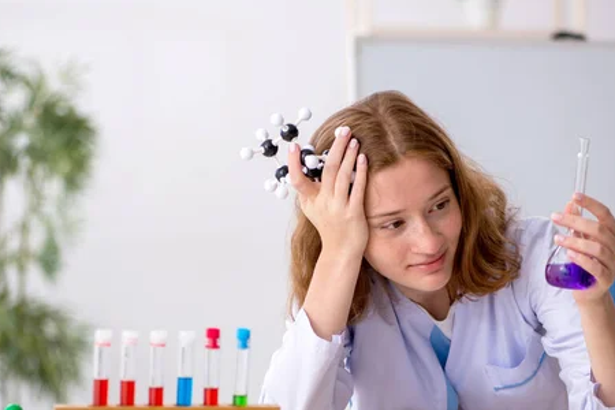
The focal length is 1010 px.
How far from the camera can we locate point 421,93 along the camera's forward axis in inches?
129

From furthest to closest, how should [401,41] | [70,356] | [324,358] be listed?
[70,356] > [401,41] > [324,358]

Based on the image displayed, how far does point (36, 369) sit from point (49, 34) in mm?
1365

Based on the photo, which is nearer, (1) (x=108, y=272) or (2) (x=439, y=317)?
(2) (x=439, y=317)

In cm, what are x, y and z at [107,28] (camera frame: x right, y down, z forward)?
(-83, -73, 420)

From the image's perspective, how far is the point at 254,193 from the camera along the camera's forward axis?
13.9ft

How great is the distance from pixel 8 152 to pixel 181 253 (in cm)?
80

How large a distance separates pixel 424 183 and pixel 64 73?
2.78 m

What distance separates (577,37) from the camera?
3380 millimetres

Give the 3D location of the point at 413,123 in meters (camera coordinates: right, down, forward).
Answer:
(0.18, -0.13, 1.66)

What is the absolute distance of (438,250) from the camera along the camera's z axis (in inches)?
60.8

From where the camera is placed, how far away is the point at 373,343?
5.66ft

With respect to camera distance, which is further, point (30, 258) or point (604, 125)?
point (30, 258)

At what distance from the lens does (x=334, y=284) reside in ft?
5.10

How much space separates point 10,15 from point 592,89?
7.73 ft

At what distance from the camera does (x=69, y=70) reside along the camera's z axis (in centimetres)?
407

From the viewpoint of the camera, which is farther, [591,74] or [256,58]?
[256,58]

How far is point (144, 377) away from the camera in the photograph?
13.3 ft

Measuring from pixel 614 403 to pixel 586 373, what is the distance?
85 mm

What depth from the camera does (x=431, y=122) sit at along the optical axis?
1.70m

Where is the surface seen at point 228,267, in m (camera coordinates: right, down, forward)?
(-0.33, 0.26, 4.23)

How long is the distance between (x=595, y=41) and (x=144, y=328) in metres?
2.12

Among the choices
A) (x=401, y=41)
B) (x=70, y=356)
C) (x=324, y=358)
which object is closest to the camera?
(x=324, y=358)
